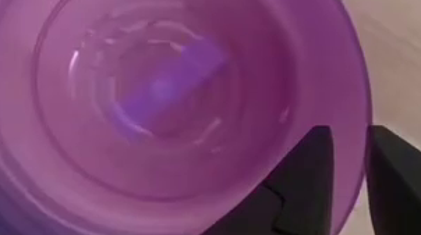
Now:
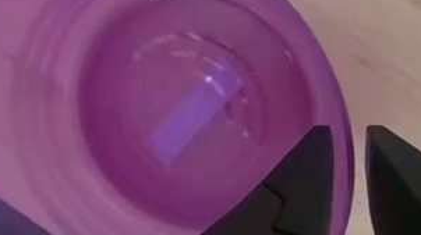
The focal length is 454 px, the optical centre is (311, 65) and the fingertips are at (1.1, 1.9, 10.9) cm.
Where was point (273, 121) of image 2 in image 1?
[253, 84]
